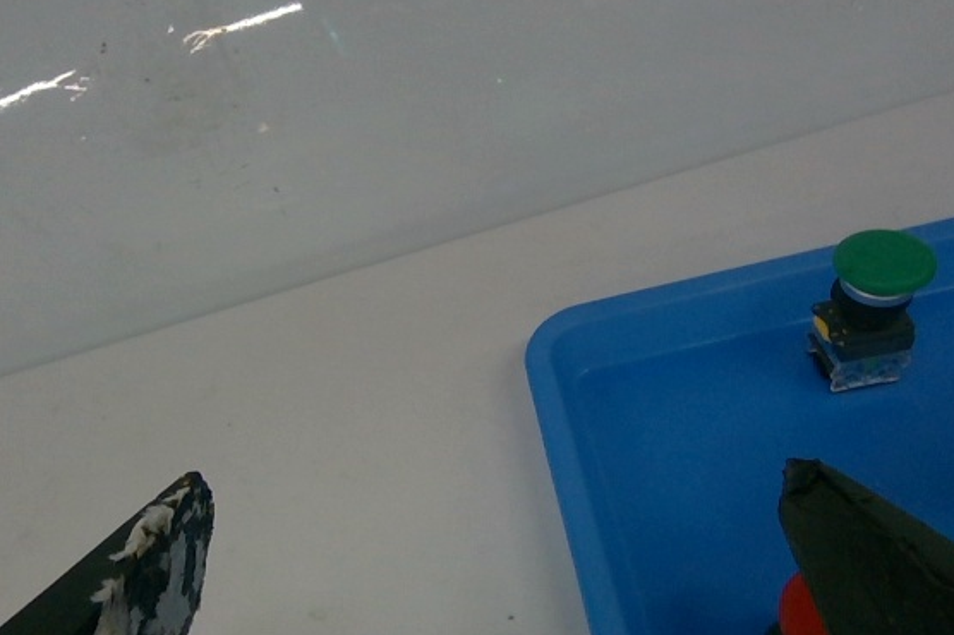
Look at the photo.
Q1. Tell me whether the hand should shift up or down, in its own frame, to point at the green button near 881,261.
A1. down

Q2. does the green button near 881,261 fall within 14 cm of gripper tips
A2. no

